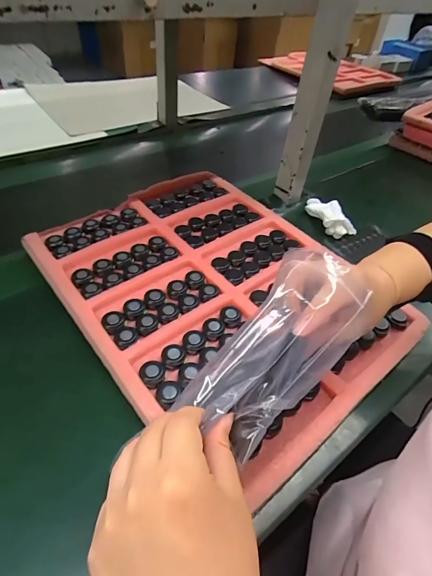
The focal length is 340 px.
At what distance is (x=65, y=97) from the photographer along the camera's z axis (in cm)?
92.3

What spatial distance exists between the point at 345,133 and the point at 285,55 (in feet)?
2.447

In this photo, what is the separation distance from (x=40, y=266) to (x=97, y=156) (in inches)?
16.04

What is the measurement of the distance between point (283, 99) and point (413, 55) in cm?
81.0

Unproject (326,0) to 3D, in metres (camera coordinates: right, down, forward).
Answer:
(0.147, -0.383, 0.442)

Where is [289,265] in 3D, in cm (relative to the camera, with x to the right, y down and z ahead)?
(5.9, -1.8, 27.4)

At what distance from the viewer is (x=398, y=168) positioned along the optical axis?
2.774 ft

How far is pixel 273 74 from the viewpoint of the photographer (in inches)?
56.83

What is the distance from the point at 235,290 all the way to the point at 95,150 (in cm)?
53.4

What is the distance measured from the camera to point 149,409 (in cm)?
35.1

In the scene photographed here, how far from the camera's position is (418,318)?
0.456 metres

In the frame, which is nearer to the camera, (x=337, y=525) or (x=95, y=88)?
(x=337, y=525)

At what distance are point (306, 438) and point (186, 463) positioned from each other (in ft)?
0.687

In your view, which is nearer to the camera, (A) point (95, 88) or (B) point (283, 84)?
(A) point (95, 88)

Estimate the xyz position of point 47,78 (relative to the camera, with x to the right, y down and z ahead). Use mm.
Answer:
(-1177, -1459, 2341)

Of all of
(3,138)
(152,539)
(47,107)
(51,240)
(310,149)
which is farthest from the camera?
(47,107)

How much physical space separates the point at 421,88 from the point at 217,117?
1059mm

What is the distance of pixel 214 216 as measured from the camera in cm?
59.8

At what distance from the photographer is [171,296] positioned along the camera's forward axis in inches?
18.62

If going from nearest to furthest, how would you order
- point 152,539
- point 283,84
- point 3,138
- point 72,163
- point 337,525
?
point 152,539, point 337,525, point 72,163, point 3,138, point 283,84

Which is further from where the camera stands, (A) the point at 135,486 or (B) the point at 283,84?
(B) the point at 283,84

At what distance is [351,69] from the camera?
1.308 meters

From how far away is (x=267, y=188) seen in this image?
766 millimetres
